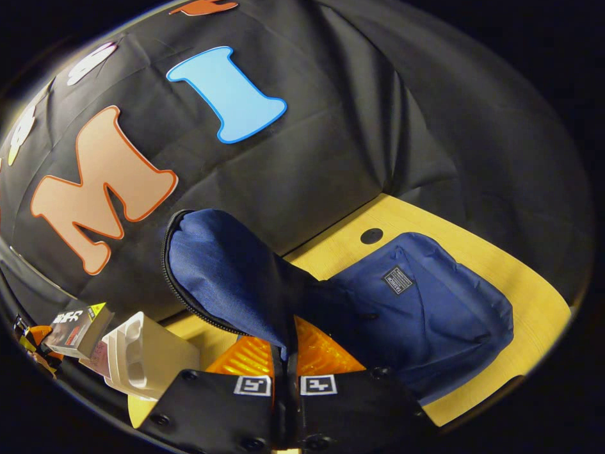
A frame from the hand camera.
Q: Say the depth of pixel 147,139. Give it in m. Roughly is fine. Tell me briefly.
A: It's 0.27 metres away.
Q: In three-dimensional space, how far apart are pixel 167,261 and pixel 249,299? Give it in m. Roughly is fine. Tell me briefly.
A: It's about 0.06 metres.
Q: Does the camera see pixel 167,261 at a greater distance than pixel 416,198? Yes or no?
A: no
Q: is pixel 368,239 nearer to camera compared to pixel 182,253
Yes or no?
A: no
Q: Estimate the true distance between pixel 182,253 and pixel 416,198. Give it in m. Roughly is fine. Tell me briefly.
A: Somewhere around 0.61 metres.
